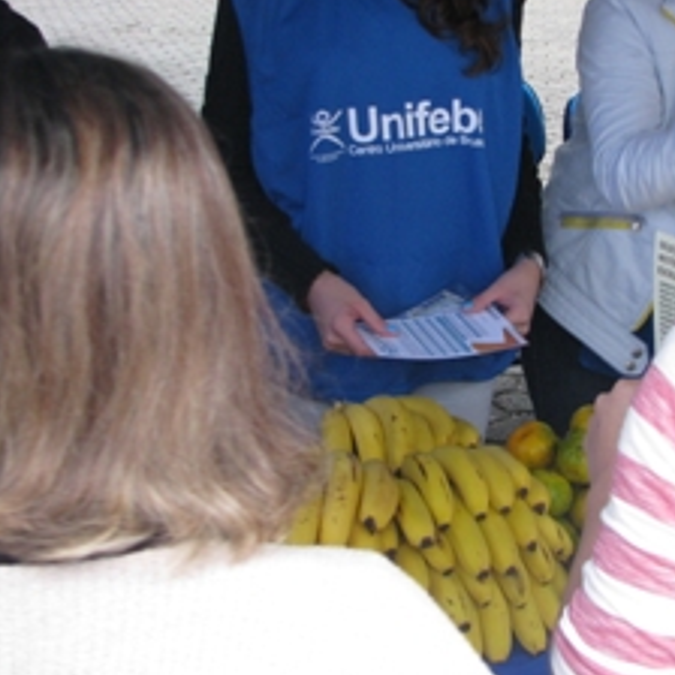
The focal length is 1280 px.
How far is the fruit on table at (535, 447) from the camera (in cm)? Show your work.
Endpoints: (513, 430), (550, 461)
Physical size ≈ 9.0 cm
Apparent size = √((550 − 513)² + (461 − 430)²) = 48 px
Depth = focal length × physical size ÷ apparent size = 1280 × 9.0 ÷ 48 = 240.0 cm
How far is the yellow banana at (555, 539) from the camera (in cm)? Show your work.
Endpoints: (544, 514), (568, 563)
Physical size ≈ 9.0 cm
Apparent size = √((568 − 544)² + (563 − 514)²) = 55 px
Depth = focal length × physical size ÷ apparent size = 1280 × 9.0 ÷ 55 = 209.5 cm
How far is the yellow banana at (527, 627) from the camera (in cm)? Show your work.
Endpoints: (518, 606), (538, 653)
Physical size ≈ 7.9 cm
Apparent size = √((538 − 518)² + (653 − 606)²) = 51 px
Depth = focal length × physical size ÷ apparent size = 1280 × 7.9 ÷ 51 = 198.3 cm
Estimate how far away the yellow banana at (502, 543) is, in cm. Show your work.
Endpoints: (489, 511), (507, 571)
Physical size ≈ 9.9 cm
Apparent size = √((507 − 489)² + (571 − 511)²) = 63 px
Depth = focal length × physical size ÷ apparent size = 1280 × 9.9 ÷ 63 = 201.1 cm
